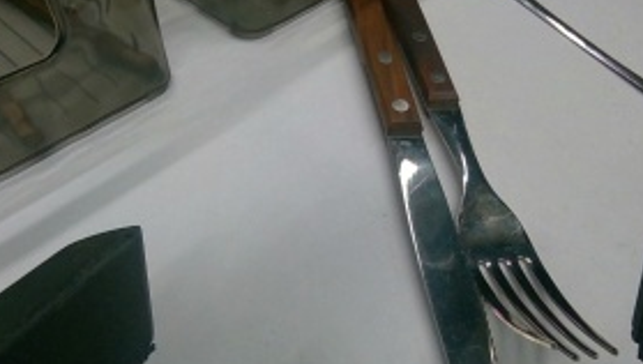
the knife seen at (x=439, y=245) / the surface at (x=270, y=111) distance: 83 millimeters
distance camera to the surface at (x=270, y=111): 191 millimeters
the knife seen at (x=439, y=245) depth (from camera): 149 millimeters
lens-to-surface at (x=395, y=206) distance: 165 millimeters
distance between the surface at (x=395, y=206) and the surface at (x=231, y=56): 98 millimeters
the surface at (x=270, y=139) distance from viewpoint: 183 millimeters
the surface at (x=383, y=120) / the surface at (x=270, y=139) distance: 41 millimeters
